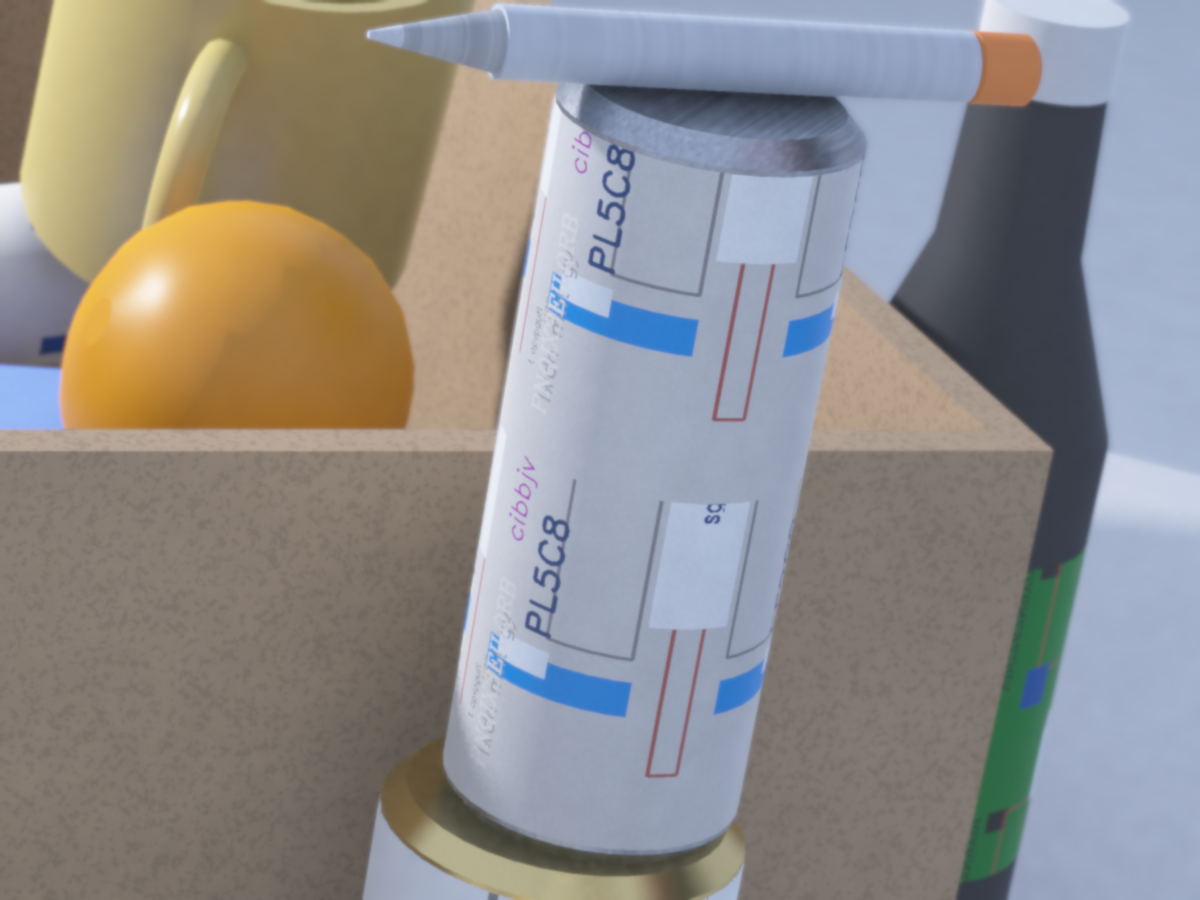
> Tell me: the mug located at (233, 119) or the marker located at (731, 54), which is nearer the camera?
Weighing the mug located at (233, 119) against the marker located at (731, 54) for camera distance, the nearer is the marker.
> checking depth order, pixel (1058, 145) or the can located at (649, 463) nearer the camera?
Of pixel (1058, 145) and the can located at (649, 463), the shallower in depth is the can located at (649, 463).
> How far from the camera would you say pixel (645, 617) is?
The z-distance from the camera to pixel (645, 617) is 77.3 cm.
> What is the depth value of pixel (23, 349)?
Looking through the camera, pixel (23, 349) is about 104.9 cm away.
